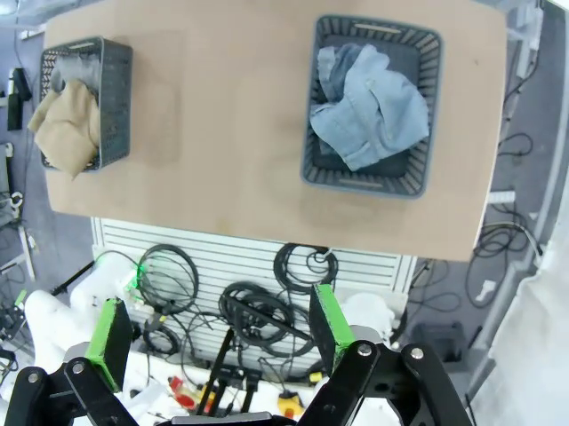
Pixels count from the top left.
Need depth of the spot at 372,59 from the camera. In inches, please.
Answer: 20 inches
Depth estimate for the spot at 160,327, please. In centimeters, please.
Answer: 104 centimeters
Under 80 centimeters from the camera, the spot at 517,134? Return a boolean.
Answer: false
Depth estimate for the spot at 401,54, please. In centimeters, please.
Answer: 57 centimeters
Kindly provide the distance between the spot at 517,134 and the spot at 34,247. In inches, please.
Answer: 126 inches
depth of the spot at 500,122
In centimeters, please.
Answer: 57 centimeters
